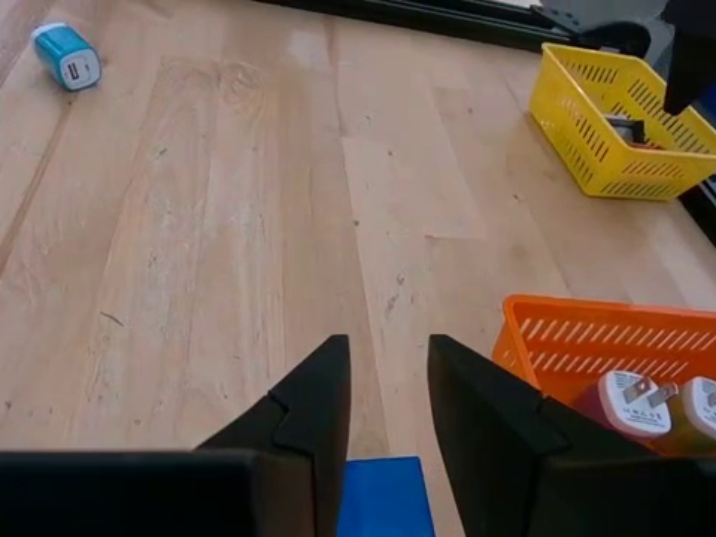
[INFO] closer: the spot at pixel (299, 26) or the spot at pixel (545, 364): the spot at pixel (545, 364)
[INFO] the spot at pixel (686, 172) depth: 38.5 cm
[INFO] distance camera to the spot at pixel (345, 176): 34.3 cm
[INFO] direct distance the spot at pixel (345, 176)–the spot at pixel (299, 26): 22.2 cm
